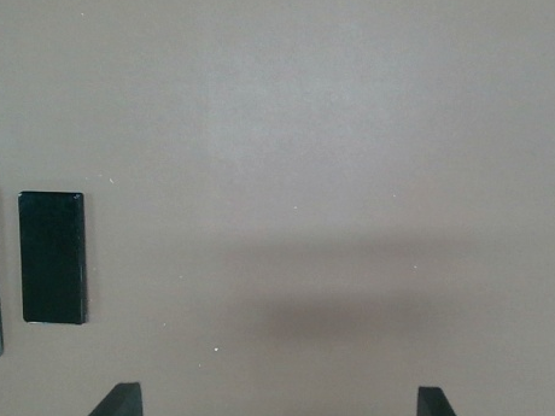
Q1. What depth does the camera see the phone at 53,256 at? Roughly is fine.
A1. 22 in, roughly.

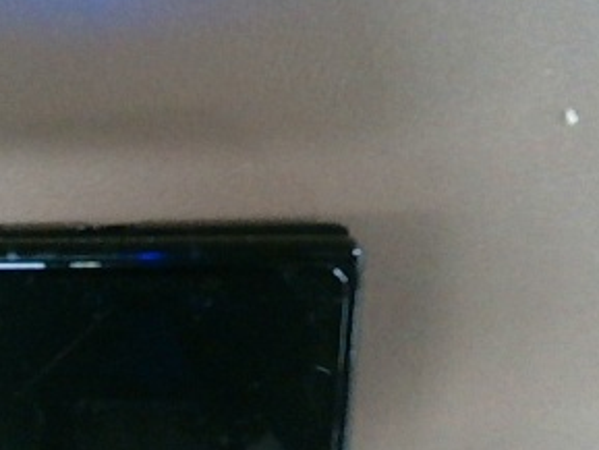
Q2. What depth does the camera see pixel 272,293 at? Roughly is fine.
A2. 4 in, roughly.

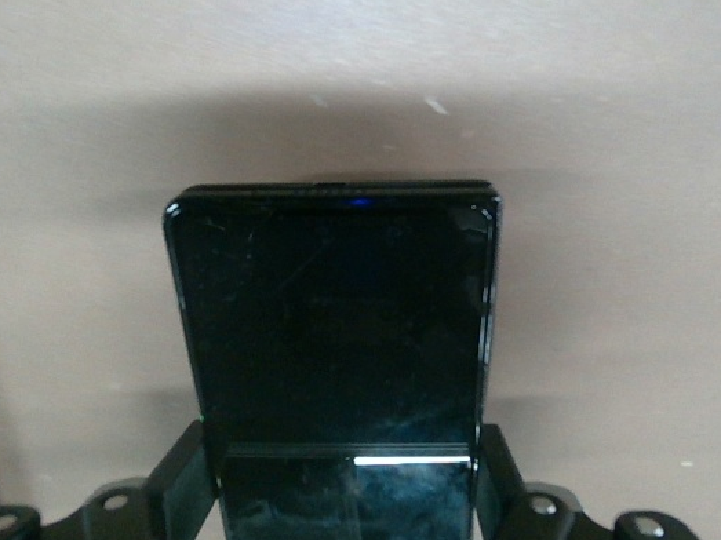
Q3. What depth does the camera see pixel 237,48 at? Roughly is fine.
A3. 5 in, roughly.

